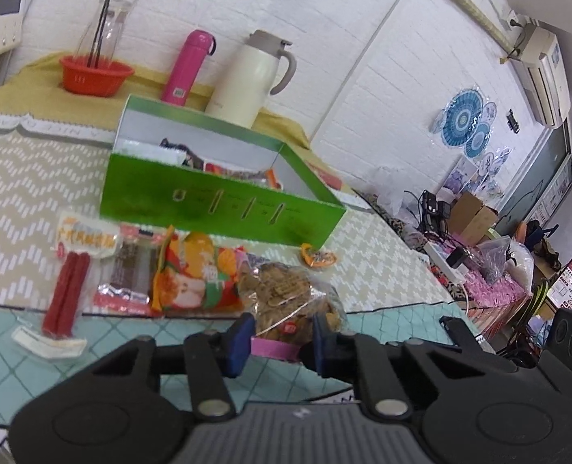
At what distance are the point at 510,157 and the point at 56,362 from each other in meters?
2.255

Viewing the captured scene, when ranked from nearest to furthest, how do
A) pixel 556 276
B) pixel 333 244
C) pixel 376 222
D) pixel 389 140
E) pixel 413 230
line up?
pixel 333 244 → pixel 376 222 → pixel 413 230 → pixel 389 140 → pixel 556 276

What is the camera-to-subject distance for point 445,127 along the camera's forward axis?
1167mm

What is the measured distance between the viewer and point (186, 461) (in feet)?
0.132

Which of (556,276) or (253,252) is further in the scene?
(556,276)

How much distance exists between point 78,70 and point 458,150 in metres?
1.542

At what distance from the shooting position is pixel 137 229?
261 mm

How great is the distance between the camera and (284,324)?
14.3cm

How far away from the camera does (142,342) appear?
3.43 inches

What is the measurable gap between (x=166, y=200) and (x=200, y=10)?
0.616 metres

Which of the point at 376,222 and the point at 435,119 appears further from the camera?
the point at 435,119

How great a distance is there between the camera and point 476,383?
0.190 ft

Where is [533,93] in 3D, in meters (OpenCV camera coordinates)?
(1.372, -0.816, 1.137)

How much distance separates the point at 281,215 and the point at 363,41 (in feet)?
2.561

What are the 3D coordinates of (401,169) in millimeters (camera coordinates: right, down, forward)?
(499, -276, 1230)

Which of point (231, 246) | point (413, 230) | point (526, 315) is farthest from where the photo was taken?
point (526, 315)

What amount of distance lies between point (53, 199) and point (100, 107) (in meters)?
0.317

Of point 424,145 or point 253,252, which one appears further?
point 424,145

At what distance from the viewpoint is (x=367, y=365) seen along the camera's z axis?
76 millimetres

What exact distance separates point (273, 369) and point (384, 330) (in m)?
0.165

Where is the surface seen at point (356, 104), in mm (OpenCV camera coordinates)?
(231, -433, 939)

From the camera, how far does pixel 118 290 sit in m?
0.195

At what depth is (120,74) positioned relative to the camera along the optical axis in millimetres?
480
